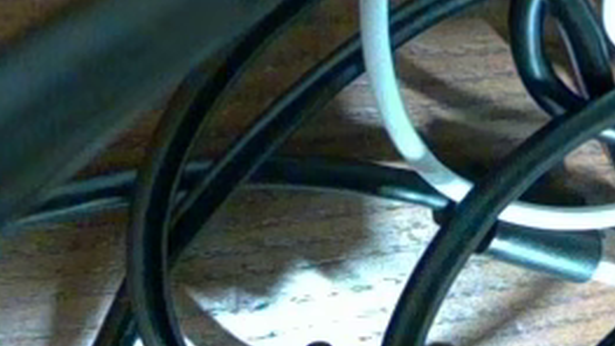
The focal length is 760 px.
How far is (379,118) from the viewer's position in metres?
0.106

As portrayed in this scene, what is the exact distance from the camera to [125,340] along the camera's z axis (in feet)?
0.339

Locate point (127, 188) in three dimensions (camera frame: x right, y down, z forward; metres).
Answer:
(-0.022, 0.002, 0.098)

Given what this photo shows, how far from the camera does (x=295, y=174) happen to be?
0.335 feet

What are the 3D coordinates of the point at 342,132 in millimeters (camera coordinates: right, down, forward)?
(5, -6, 105)

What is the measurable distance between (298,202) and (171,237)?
18mm

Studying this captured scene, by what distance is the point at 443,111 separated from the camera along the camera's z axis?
10.7 cm

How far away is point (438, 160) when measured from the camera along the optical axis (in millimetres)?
104

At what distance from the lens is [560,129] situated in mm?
97

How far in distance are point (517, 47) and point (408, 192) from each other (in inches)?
0.98

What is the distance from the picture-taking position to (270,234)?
10.7 centimetres

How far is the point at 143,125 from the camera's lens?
98 mm

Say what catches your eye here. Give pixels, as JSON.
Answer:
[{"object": "black cord", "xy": [452, 260]}]
